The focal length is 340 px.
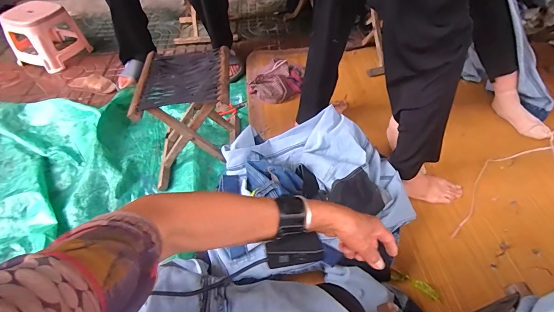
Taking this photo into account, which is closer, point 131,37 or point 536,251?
point 536,251

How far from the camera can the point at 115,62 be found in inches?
59.08

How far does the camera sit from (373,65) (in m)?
1.434

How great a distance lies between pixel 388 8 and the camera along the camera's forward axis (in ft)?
2.321

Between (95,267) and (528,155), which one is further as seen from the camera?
(528,155)

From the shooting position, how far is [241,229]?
0.411 meters

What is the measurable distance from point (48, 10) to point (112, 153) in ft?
2.849

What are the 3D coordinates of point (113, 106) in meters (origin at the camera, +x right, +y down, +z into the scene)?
(-0.617, -0.187, 1.264)

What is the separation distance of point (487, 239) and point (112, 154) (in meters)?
1.134

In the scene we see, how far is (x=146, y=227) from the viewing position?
0.334 meters

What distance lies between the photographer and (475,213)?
931 millimetres

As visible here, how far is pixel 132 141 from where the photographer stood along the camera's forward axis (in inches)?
47.47

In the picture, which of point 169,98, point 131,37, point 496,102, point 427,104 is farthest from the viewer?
point 131,37

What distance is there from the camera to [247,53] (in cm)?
156.2

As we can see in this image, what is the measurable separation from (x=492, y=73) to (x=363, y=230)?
0.961 m

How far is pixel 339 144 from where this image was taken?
92.6cm

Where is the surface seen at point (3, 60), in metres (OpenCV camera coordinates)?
(-1.278, -0.447, 1.569)

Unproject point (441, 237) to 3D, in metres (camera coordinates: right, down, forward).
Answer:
(0.434, 0.216, 0.886)

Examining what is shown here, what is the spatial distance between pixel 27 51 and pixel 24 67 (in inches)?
5.08

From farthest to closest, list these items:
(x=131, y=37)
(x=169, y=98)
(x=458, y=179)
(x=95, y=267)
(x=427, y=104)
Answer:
(x=131, y=37) → (x=458, y=179) → (x=169, y=98) → (x=427, y=104) → (x=95, y=267)

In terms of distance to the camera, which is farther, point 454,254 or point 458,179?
point 458,179

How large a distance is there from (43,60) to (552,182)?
1.992m

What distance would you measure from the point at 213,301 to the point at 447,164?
2.949 feet
